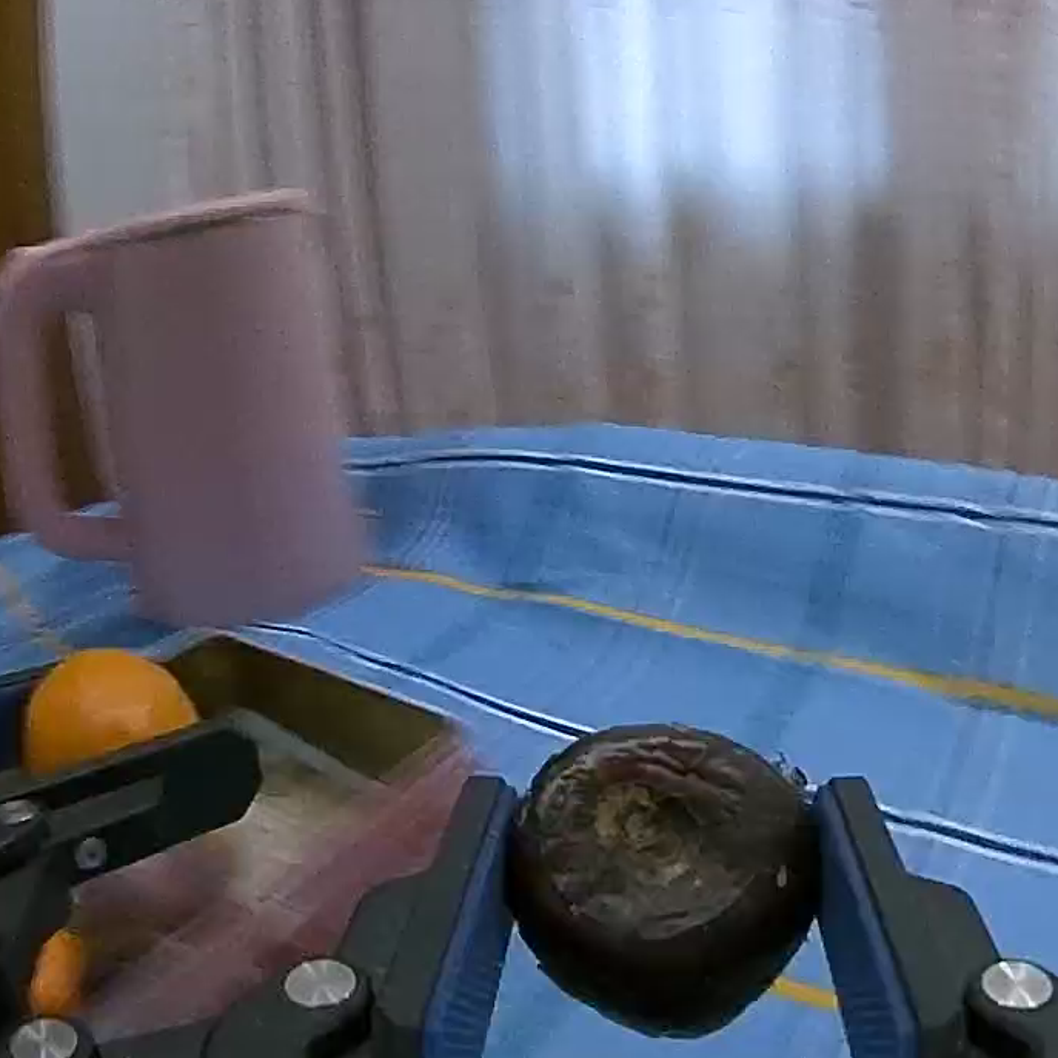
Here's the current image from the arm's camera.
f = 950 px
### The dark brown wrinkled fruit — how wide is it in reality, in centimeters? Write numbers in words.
four centimetres

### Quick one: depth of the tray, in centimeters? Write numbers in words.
thirty-one centimetres

